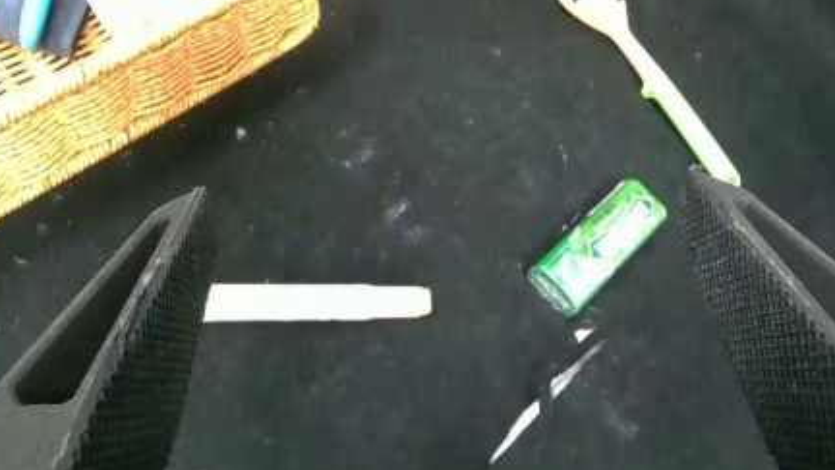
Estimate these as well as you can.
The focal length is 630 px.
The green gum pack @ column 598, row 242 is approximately 3.0 cm in width.
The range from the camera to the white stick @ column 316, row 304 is 28.6 cm.
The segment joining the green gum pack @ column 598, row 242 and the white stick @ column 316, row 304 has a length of 14.6 cm.
